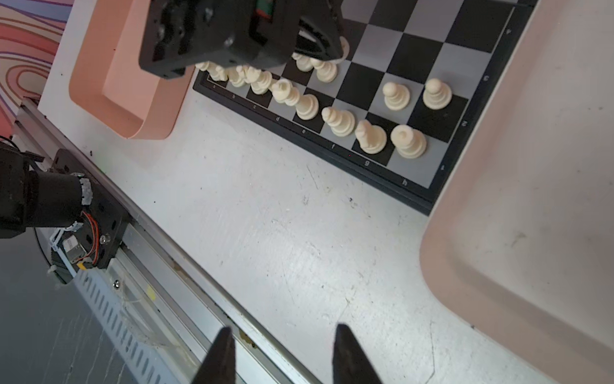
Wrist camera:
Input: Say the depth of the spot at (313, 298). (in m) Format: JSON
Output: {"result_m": 0.264}
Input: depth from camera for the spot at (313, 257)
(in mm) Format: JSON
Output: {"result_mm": 266}
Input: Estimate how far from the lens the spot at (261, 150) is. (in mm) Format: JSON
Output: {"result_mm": 297}
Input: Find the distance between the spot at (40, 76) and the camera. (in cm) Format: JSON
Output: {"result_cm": 56.5}
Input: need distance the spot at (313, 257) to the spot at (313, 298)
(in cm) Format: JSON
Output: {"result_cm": 2.8}
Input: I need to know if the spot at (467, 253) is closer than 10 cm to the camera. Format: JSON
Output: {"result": false}
